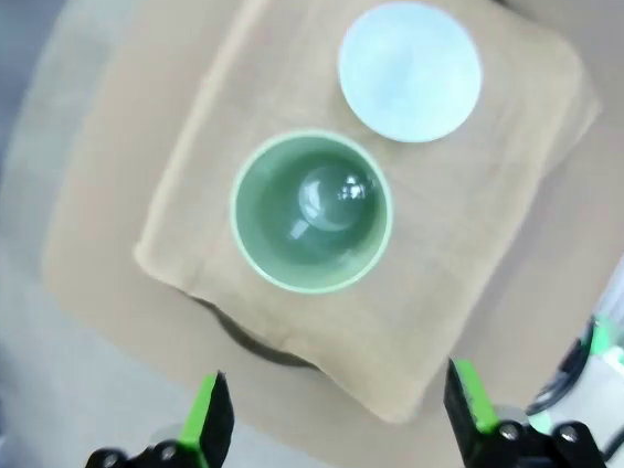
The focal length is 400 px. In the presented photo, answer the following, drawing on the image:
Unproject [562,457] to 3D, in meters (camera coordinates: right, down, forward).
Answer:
(0.061, 0.054, 0.073)

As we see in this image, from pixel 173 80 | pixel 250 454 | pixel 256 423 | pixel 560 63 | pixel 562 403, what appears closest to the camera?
pixel 560 63

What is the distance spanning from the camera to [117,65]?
37.7cm

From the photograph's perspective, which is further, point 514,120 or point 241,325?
point 241,325

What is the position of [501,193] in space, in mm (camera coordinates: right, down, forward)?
(174, -38, 340)

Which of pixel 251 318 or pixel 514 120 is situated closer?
pixel 514 120

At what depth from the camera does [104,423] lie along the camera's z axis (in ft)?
4.974

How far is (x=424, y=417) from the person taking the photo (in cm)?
40.0

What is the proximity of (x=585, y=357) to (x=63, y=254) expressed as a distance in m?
0.714

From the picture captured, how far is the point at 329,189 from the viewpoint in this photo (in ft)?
1.179

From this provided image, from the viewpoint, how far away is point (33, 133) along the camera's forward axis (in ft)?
4.461

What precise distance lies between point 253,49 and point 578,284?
1.324 ft

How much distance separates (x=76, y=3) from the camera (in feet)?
4.128

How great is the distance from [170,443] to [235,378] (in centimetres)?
34.6

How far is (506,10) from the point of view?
307mm

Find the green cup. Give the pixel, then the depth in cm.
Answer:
[310, 211], 36.8 cm

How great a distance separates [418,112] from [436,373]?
0.864ft

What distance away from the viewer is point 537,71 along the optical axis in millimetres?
314
